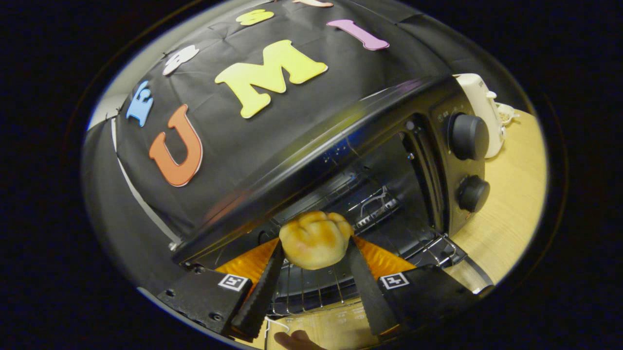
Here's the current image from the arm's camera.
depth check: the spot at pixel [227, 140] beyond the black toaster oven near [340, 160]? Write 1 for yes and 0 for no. 1
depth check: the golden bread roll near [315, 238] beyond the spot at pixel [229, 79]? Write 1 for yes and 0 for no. 0
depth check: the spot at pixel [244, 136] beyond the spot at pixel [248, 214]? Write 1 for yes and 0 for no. 1
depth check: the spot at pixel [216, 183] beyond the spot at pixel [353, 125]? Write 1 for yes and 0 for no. 1
